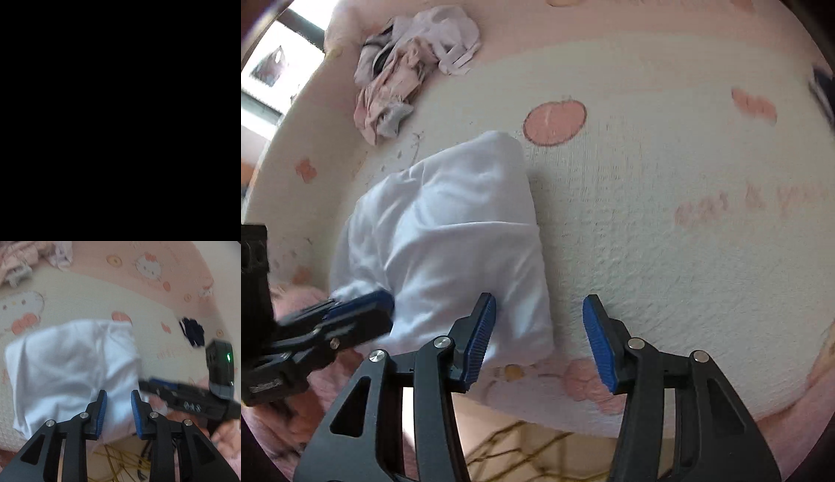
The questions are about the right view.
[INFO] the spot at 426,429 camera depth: 4.1 cm.
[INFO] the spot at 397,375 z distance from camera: 6.5 cm.
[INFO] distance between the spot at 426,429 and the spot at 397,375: 3.3 cm.
